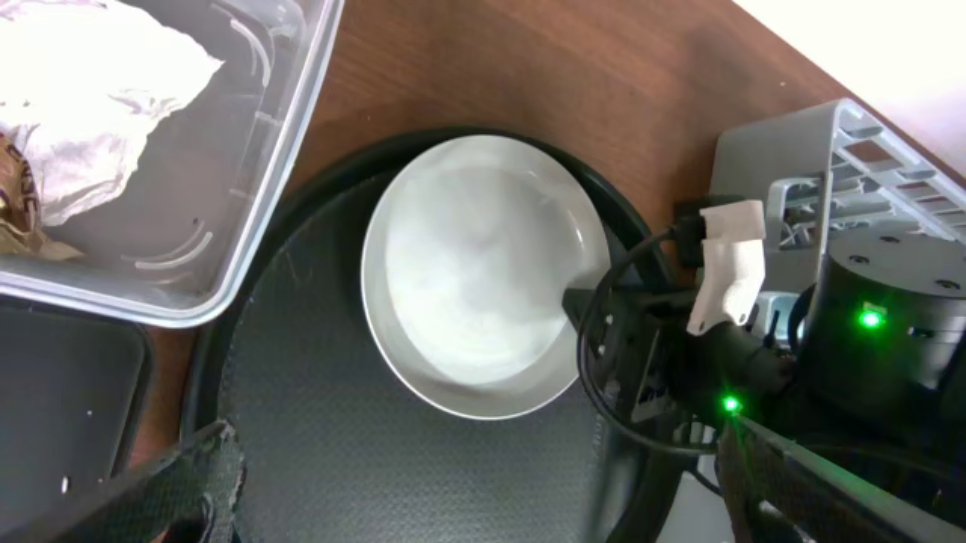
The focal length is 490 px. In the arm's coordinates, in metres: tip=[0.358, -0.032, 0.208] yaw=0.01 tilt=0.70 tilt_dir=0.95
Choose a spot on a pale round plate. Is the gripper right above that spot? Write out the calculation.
Pale round plate: pixel (485, 236)
Spot straight below the gripper: (318, 358)
Gap right in the image ≈ 0.108 m
Gap up in the image ≈ 0.082 m
Image right, in the arm's axes = (cos(yaw), sin(yaw)) = (cos(0.01), sin(0.01)) = (1.000, 0.010)
Image up, in the arm's axes = (-sin(yaw), cos(yaw)) = (-0.010, 1.000)
Move = gap right * image right + gap up * image up = 0.108 * (1.000, 0.010) + 0.082 * (-0.010, 1.000) = (0.107, 0.083) m
New position = tip + move = (0.358, -0.032) + (0.107, 0.083) = (0.465, 0.051) m
Length of the move = sqrt(0.107^2 + 0.083^2) = 0.135 m
Lined up (within 0.02 m)? 0.135 >= 0.02, so no
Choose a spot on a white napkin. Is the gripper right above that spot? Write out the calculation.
White napkin: pixel (101, 70)
Spot straight below the gripper: (318, 358)
Gap right in the image ≈ -0.107 m
Gap up in the image ≈ 0.136 m
Image right, in the arm's axes = (cos(yaw), sin(yaw)) = (cos(0.01), sin(0.01)) = (1.000, 0.010)
Image up, in the arm's axes = (-sin(yaw), cos(yaw)) = (-0.010, 1.000)
Move = gap right * image right + gap up * image up = -0.107 * (1.000, 0.010) + 0.136 * (-0.010, 1.000) = (-0.108, 0.135) m
New position = tip + move = (0.358, -0.032) + (-0.108, 0.135) = (0.250, 0.103) m
Length of the move = sqrt((-0.108)^2 + 0.135^2) = 0.173 m
Lined up (within 0.02 m)? 0.173 >= 0.02, so no
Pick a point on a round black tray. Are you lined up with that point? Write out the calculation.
Round black tray: pixel (378, 469)
Spot straight below the gripper: (318, 358)
Gap right in the image ≈ 0.037 m
Gap up in the image ≈ -0.069 m
Image right, in the arm's axes = (cos(yaw), sin(yaw)) = (cos(0.01), sin(0.01)) = (1.000, 0.010)
Image up, in the arm's axes = (-sin(yaw), cos(yaw)) = (-0.010, 1.000)
Move = gap right * image right + gap up * image up = 0.037 * (1.000, 0.010) + (-0.069) * (-0.010, 1.000) = (0.038, -0.069) m
New position = tip + move = (0.358, -0.032) + (0.038, -0.069) = (0.396, -0.101) m
Length of the move = sqrt(0.038^2 + (-0.069)^2) = 0.079 m
Lined up (within 0.02 m)? 0.079 >= 0.02, so no
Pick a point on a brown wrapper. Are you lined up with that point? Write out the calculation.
Brown wrapper: pixel (24, 240)
Spot straight below the gripper: (318, 358)
Gap right in the image ≈ -0.124 m
Gap up in the image ≈ 0.054 m
Image right, in the arm's axes = (cos(yaw), sin(yaw)) = (cos(0.01), sin(0.01)) = (1.000, 0.010)
Image up, in the arm's axes = (-sin(yaw), cos(yaw)) = (-0.010, 1.000)
Move = gap right * image right + gap up * image up = -0.124 * (1.000, 0.010) + 0.054 * (-0.010, 1.000) = (-0.125, 0.053) m
New position = tip + move = (0.358, -0.032) + (-0.125, 0.053) = (0.233, 0.021) m
Length of the move = sqrt((-0.125)^2 + 0.053^2) = 0.136 m
Lined up (within 0.02 m)? 0.136 >= 0.02, so no
